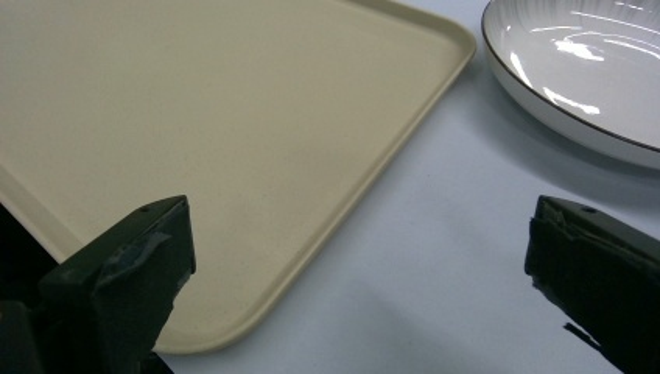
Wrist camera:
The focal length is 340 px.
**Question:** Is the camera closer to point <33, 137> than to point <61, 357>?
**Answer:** Nope.

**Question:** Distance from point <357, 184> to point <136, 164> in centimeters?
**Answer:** 11.9 centimetres.

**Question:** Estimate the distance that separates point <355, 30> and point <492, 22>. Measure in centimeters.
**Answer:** 9.6 centimetres.

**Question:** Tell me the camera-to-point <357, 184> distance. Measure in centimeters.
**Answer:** 17.2 centimetres.

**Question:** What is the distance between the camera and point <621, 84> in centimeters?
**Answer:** 21.7 centimetres.

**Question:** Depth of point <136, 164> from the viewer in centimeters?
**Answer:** 18.2 centimetres.

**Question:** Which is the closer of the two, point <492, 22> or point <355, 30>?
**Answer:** Point <492, 22>.

